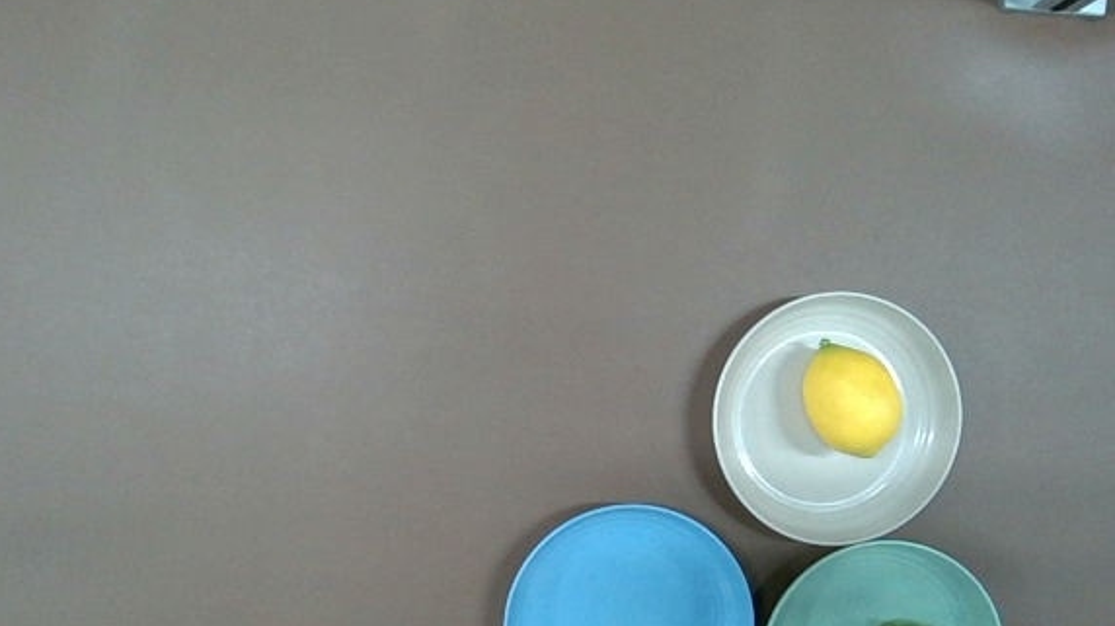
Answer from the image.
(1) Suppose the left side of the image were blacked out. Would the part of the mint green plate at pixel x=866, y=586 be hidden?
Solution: no
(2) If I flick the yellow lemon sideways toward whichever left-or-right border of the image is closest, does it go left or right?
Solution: right
